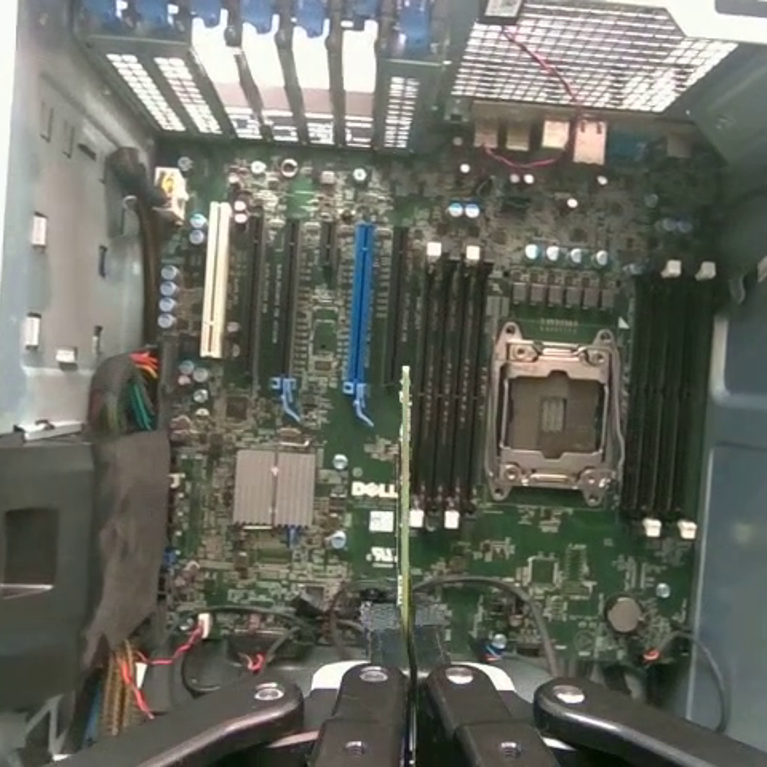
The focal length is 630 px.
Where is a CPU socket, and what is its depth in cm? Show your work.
Pixel: (553, 430)
Edges: (552, 487), (559, 344)
Size in the image = sqrt((559 - 552)^2 + (487 - 344)^2) = 143 px
Physical size ≈ 8.3 cm
Distance = focal length * physical size / size in the image = 630 * 8.3 / 143 = 36.6 cm
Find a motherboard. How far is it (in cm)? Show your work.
Pixel: (542, 296)
Edges: (173, 399), (702, 399)
Size in the image = 702 - 173 = 529 px
Physical size ≈ 30.9 cm
Distance = focal length * physical size / size in the image = 630 * 30.9 / 529 = 36.8 cm
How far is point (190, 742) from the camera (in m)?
0.074
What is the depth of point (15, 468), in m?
0.221
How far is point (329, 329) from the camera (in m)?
0.365
